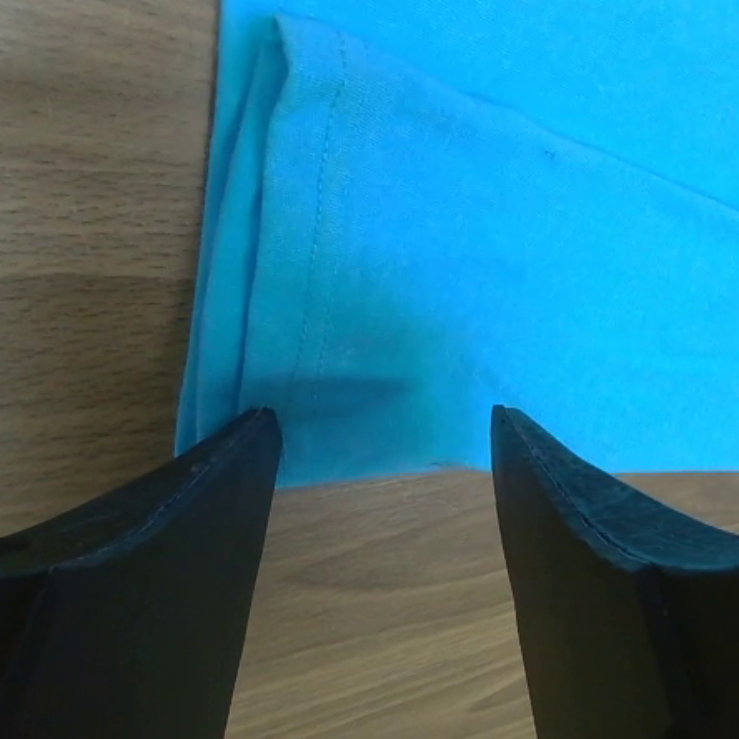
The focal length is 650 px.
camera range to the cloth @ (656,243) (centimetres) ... 19
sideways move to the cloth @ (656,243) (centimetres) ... right: 8
